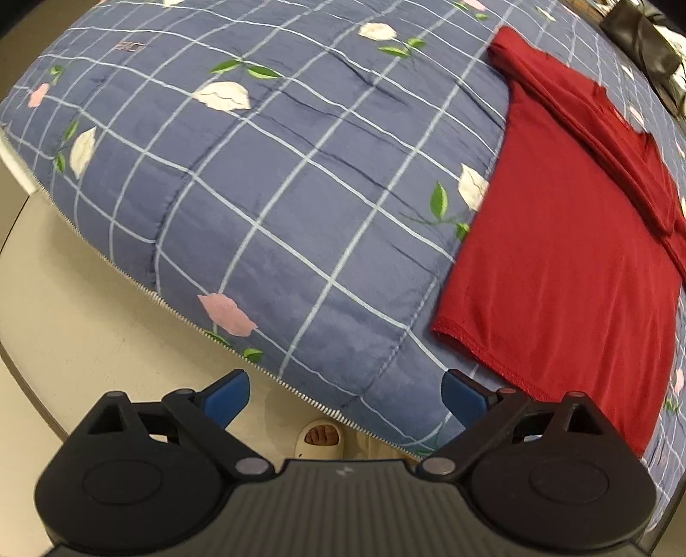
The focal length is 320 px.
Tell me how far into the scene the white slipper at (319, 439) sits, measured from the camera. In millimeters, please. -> 692 mm
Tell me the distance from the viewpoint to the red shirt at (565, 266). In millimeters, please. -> 250 mm
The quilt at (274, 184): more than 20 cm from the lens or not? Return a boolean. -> true
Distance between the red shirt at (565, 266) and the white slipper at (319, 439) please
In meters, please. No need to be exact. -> 0.63 m
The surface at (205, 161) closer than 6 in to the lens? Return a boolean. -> false
